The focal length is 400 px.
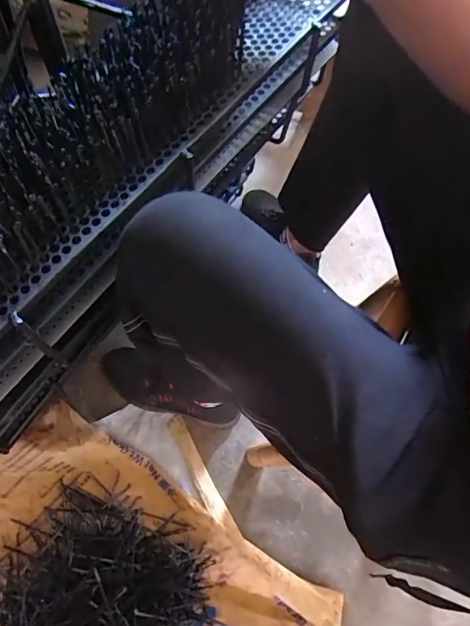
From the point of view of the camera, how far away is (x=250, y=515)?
0.68 m

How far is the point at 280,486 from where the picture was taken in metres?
0.70

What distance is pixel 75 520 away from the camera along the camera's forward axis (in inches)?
23.30

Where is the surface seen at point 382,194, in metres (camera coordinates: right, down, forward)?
(0.201, -0.165, 0.639)

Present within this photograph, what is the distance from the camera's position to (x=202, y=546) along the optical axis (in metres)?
0.61

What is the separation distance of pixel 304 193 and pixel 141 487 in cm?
56.0

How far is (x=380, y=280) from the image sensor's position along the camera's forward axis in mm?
890

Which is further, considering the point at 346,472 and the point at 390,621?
the point at 390,621

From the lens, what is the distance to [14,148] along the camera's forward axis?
30.0 cm

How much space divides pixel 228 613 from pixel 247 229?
582 millimetres

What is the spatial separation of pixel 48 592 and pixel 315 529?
43.2 cm

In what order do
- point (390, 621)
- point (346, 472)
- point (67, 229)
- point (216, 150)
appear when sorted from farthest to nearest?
point (390, 621) > point (216, 150) > point (67, 229) > point (346, 472)

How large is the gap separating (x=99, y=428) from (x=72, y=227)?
1.379 feet

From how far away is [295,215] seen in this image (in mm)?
758

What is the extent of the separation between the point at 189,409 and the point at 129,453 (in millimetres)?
122

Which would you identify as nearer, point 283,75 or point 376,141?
point 283,75

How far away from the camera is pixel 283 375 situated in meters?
0.33

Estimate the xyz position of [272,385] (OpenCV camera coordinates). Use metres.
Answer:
(0.026, 0.059, 0.325)

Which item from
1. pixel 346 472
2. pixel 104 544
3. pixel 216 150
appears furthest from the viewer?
pixel 104 544

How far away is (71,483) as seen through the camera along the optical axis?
616 mm

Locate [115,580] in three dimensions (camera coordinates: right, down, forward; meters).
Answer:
(-0.173, 0.384, 0.527)

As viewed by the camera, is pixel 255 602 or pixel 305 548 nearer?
pixel 255 602

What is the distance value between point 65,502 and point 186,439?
0.23 metres
